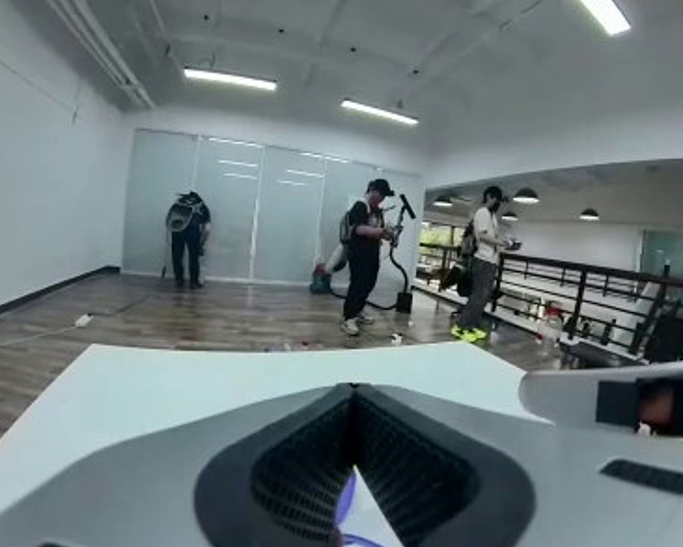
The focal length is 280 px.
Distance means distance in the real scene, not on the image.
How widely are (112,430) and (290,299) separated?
3670mm

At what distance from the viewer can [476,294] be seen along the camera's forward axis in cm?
288.2

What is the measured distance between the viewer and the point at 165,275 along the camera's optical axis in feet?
13.672

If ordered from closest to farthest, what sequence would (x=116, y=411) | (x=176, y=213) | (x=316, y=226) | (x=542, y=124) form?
(x=116, y=411)
(x=542, y=124)
(x=176, y=213)
(x=316, y=226)

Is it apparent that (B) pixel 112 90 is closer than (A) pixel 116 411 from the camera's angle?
No

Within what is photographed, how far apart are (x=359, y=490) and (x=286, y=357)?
1.142 feet

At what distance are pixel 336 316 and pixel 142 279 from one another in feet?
9.782

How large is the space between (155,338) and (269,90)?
4.239 metres

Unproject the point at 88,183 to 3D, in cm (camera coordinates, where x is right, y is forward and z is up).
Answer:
(-337.7, 291.2, 113.2)

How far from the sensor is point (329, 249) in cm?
492.8

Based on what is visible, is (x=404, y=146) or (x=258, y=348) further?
(x=404, y=146)

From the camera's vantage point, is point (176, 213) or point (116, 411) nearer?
point (116, 411)

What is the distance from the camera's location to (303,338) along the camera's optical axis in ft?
8.478

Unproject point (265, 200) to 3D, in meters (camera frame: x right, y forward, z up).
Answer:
(-1.258, 4.484, 1.199)

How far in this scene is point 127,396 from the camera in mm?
342

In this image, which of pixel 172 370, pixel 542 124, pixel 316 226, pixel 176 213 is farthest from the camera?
pixel 316 226

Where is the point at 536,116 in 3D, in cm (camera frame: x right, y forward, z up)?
(260.8, 296.3, 206.4)

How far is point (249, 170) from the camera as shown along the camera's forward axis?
4331 mm

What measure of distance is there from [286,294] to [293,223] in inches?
50.25

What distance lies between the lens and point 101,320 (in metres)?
2.130

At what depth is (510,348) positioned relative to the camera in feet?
8.779

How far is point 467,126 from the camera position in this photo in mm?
4198

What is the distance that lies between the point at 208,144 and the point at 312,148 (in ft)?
5.746
